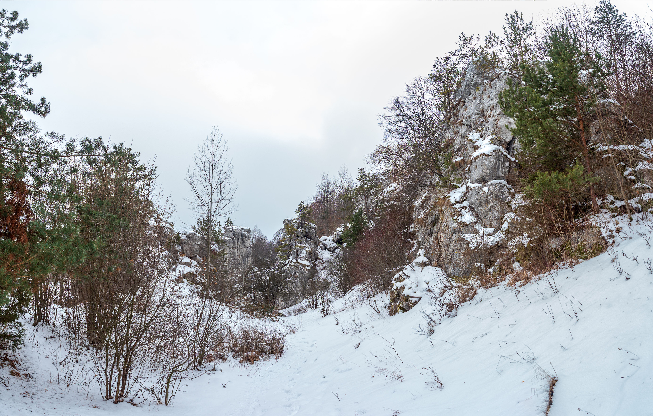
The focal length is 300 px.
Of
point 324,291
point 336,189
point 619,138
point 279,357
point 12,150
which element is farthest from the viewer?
point 336,189

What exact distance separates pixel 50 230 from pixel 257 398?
4.70m

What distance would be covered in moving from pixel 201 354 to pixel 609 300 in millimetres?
7992

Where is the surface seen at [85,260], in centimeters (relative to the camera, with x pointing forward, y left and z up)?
(500, 397, -86)

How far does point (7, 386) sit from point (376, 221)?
63.3ft

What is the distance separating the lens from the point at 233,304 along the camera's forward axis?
9211mm

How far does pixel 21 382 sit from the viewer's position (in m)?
4.69

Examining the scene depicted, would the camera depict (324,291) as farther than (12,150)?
Yes

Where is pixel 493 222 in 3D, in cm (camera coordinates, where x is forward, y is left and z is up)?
(984, -541, -47)

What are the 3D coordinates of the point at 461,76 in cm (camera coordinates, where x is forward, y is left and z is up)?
(1755, -784, 762)

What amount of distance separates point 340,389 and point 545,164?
7.77 metres

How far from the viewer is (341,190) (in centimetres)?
4244

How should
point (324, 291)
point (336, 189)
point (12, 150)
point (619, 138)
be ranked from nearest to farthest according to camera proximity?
point (12, 150) → point (619, 138) → point (324, 291) → point (336, 189)

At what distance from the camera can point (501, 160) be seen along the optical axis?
10.7m

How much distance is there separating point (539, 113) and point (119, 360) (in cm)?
1004

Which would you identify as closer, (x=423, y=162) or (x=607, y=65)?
(x=607, y=65)

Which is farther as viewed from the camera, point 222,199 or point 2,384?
point 222,199

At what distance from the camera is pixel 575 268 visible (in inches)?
211

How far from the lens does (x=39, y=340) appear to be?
6.42 m

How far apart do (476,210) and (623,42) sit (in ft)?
35.8

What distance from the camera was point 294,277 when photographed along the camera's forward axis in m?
27.6

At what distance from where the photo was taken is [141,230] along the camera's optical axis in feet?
22.5

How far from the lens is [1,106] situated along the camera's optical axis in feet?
13.6
